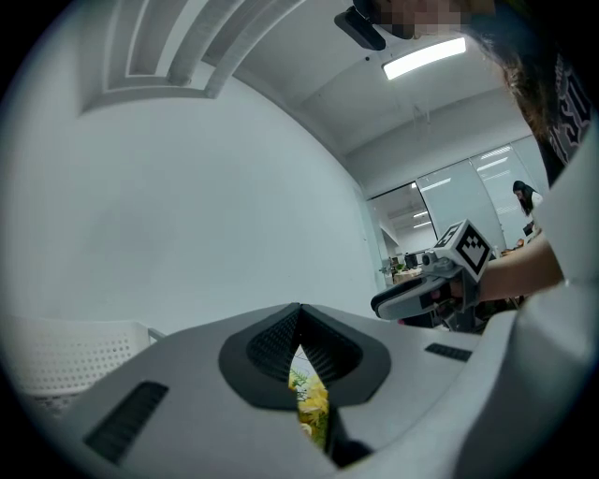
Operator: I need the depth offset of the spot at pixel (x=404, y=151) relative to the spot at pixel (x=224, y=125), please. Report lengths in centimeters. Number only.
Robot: 163.0
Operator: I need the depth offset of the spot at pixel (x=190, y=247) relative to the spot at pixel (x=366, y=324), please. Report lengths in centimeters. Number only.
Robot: 30.5
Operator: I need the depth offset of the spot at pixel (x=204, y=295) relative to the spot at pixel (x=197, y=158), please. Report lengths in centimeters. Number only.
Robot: -6.8
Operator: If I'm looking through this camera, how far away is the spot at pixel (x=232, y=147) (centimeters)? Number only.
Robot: 58.1
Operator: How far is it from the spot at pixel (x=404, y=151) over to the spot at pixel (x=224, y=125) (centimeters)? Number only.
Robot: 318.9
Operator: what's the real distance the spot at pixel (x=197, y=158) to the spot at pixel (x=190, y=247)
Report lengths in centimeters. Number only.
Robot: 35.7
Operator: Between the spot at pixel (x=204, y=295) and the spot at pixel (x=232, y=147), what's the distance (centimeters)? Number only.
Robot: 65.6
